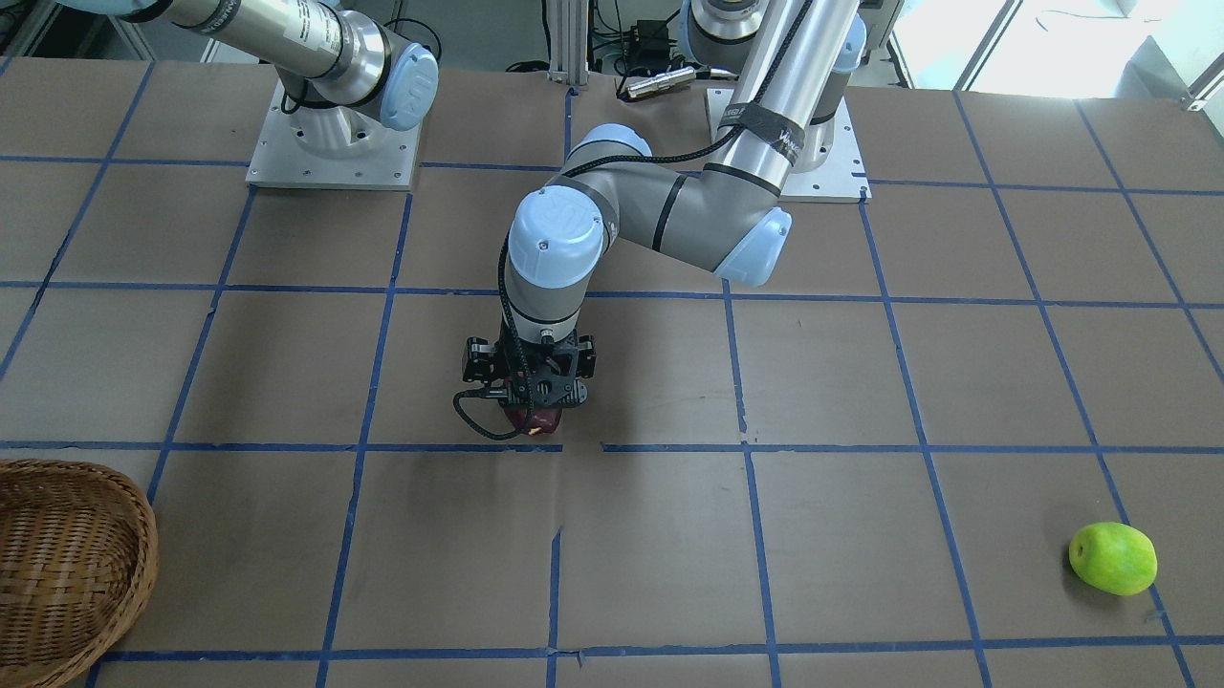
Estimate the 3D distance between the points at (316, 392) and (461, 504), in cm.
25.0
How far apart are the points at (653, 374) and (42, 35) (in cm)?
272.8
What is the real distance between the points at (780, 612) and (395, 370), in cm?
57.5
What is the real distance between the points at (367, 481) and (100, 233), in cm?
59.1
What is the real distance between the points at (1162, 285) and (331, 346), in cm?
124.8
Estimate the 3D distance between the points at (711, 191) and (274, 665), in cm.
66.9
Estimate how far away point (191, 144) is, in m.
1.089
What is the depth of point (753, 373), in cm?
91.7
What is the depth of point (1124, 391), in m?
0.938
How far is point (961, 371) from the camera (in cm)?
94.0
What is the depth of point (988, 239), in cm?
105.7
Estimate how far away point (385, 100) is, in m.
0.871
